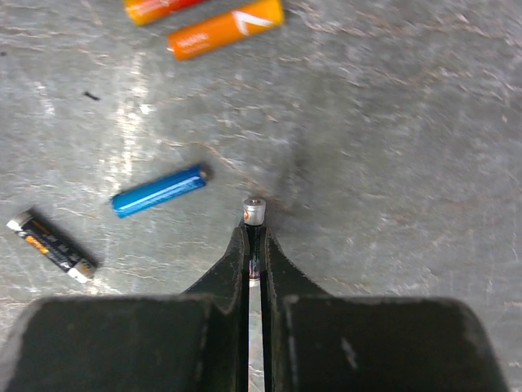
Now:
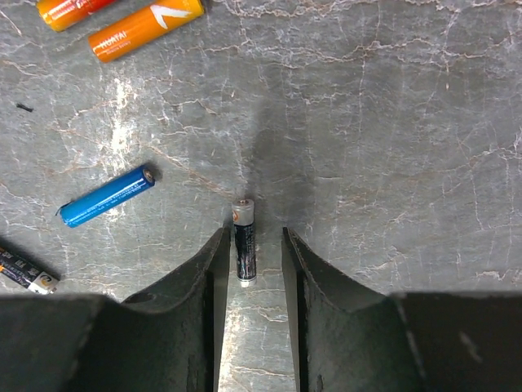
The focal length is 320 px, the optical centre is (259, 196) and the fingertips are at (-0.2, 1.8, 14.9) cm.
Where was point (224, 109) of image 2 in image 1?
[286, 117]
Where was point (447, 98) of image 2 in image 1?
[502, 130]
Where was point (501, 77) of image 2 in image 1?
out of view
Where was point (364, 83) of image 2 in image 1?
[424, 108]
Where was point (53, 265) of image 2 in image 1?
[92, 252]
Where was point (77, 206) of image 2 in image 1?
[128, 197]
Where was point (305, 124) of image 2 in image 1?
[361, 141]
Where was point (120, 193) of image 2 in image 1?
[172, 189]
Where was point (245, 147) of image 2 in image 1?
[300, 157]
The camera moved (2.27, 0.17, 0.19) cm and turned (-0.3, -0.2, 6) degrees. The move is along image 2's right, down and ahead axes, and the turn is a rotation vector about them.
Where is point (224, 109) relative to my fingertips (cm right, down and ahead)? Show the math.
In image 1: (286, 117)
Lens distortion: small
Corrected for the turn = (286, 117) rotated by (0.3, 0.2, -6) degrees = (279, 113)
Parallax in x = 279 - 224 = 55 px
Pixels from centre = 279 - 259 = 20 px
Depth = (focal length × move right - pixels from centre × move ahead) / parallax = (320 × 2.27 - 20 × 0.19) / 55 = (726.4 - 3.8) / 55 = 722.6 / 55 = 13.1 cm
Right of the camera = (x - centre x) × depth / focal length = (224 - 259) × 13.1 / 320 = -1.4 cm
Down from the camera = (y - centre y) × depth / focal length = (109 - 196) × 13.1 / 320 = -3.6 cm
Offset = (right, down, depth) - fingertips = (-1.4, -3.6, 13.1) - (-0.2, 1.8, 14.9) = (-1.2, -5.4, -1.8) cm
Is that point where the fingertips would close? no
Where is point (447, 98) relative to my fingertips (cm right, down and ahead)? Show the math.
In image 1: (502, 130)
Lens distortion: small
Corrected for the turn = (502, 130) rotated by (0.3, 0.2, -6) degrees = (496, 103)
Parallax in x = 496 - 447 = 49 px
Pixels from centre = 496 - 259 = 237 px
Depth = (focal length × move right - pixels from centre × move ahead) / parallax = (320 × 2.27 - 237 × 0.19) / 49 = (726.4 - 45.03) / 49 = 681.37 / 49 = 13.9 cm
Right of the camera = (x - centre x) × depth / focal length = (447 - 259) × 13.9 / 320 = 8.2 cm
Down from the camera = (y - centre y) × depth / focal length = (98 - 196) × 13.9 / 320 = -4.3 cm
Offset = (right, down, depth) - fingertips = (8.2, -4.3, 13.9) - (-0.2, 1.8, 14.9) = (8.4, -6.1, -1.0) cm
Is that point where the fingertips would close? no
